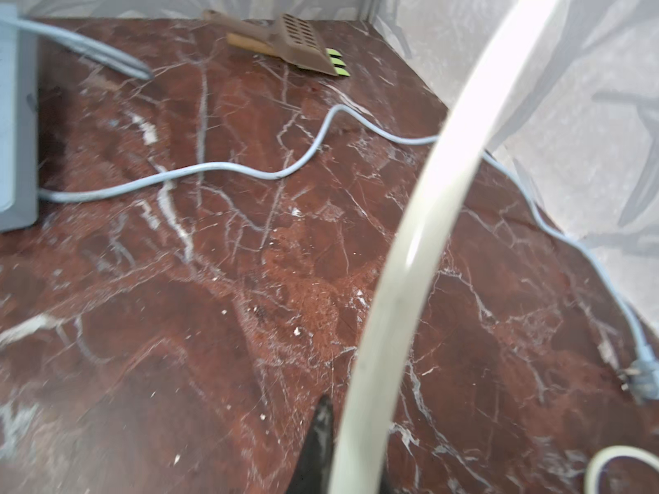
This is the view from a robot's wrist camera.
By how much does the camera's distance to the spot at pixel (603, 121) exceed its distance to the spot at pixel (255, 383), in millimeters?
140
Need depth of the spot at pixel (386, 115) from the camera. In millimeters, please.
443
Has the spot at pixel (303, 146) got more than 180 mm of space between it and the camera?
Yes.
